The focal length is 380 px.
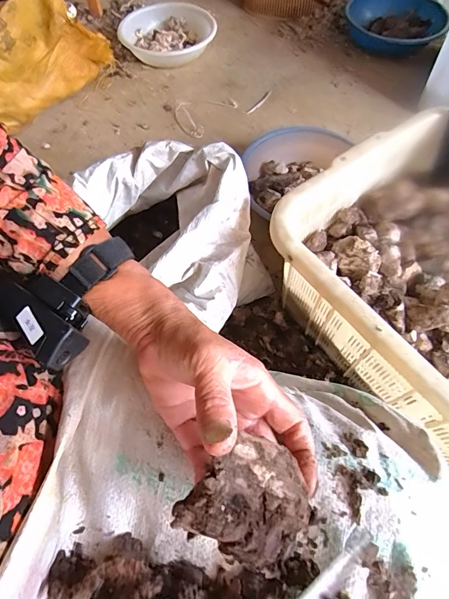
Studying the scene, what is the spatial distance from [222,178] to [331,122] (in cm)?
66.0

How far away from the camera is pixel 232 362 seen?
25.1 cm

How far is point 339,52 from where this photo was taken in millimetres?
1180

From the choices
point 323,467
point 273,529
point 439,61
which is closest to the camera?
point 273,529

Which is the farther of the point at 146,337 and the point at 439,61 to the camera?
the point at 439,61

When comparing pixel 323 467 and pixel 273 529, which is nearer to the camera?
pixel 273 529

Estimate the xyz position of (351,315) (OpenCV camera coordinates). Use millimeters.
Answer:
(153, 16, 472)

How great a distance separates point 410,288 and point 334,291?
24.4cm

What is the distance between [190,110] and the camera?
3.479 feet

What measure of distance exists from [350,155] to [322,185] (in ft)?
0.22

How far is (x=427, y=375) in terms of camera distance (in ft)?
1.42

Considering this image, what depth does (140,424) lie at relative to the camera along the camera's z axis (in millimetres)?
286

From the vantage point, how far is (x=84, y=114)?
1046mm

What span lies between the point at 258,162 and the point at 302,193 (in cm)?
46.1

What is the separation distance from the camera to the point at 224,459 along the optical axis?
8.30 inches

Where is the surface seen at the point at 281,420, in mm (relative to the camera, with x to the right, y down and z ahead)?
(36, 77, 258)

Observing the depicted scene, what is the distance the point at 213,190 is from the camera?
23.05 inches

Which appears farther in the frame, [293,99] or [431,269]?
[293,99]

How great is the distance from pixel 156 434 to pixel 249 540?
0.10 m

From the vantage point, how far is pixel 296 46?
1.20m

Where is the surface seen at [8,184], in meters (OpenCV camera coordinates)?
(-0.155, -0.083, 0.256)

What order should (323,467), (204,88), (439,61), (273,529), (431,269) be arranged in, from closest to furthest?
(273,529) < (323,467) < (431,269) < (439,61) < (204,88)

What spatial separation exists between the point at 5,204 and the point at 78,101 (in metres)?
1.01
